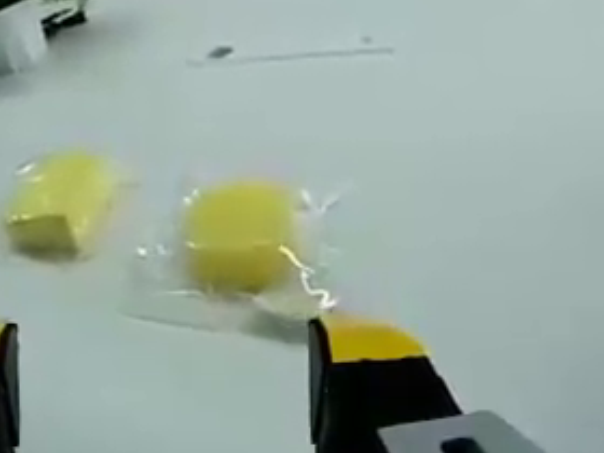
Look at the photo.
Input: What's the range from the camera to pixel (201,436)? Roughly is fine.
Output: 23 centimeters
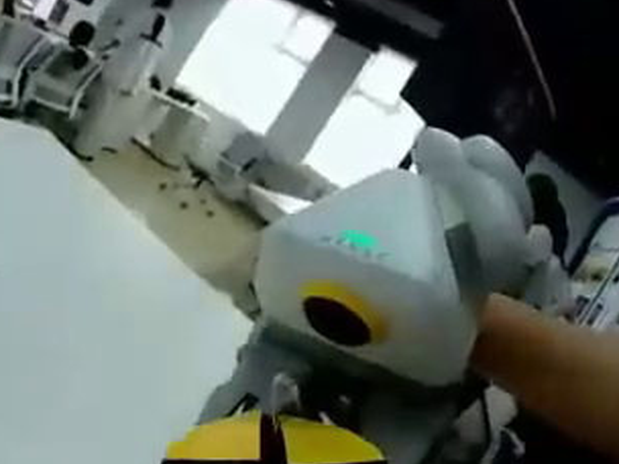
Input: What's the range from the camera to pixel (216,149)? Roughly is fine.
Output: 488 centimeters
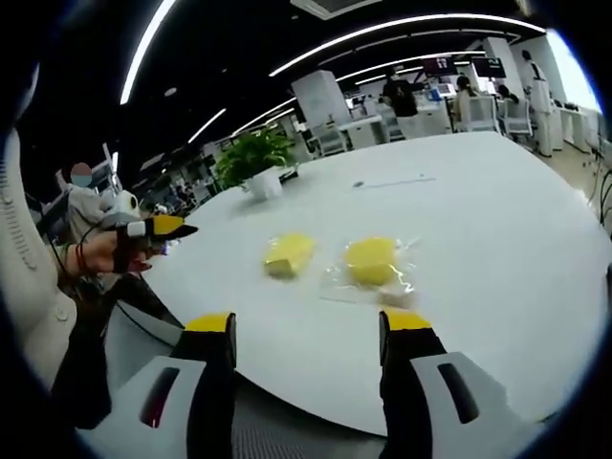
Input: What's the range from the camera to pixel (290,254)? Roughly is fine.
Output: 37 centimeters
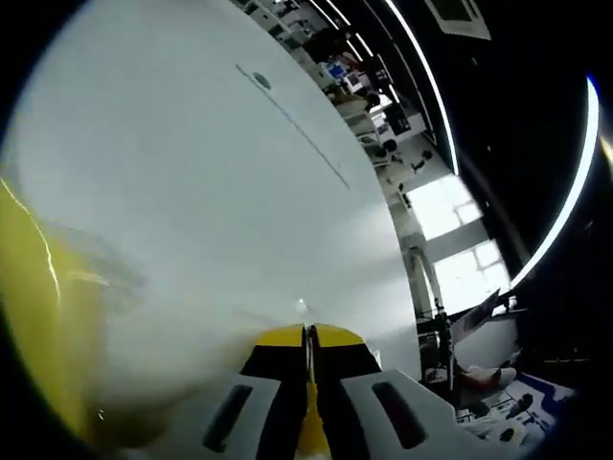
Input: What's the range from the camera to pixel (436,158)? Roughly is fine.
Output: 491 centimeters
